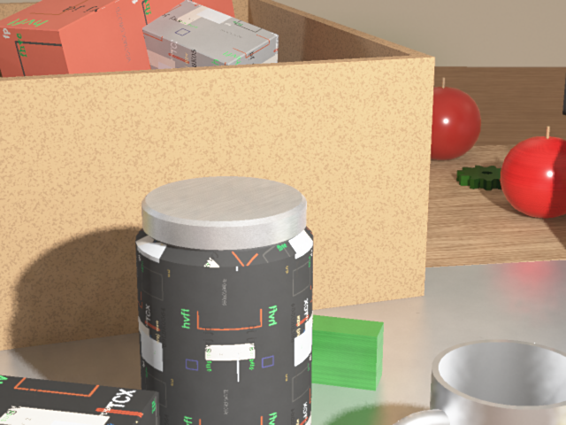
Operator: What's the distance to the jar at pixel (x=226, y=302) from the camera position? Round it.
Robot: Approx. 50 centimeters
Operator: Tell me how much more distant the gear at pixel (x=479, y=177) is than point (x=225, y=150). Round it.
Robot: Approx. 34 centimeters
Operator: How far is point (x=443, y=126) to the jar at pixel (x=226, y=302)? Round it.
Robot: Approx. 63 centimeters
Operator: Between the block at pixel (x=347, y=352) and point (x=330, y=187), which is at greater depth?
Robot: Point (x=330, y=187)
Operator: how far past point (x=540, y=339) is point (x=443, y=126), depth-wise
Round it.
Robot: Approx. 39 centimeters
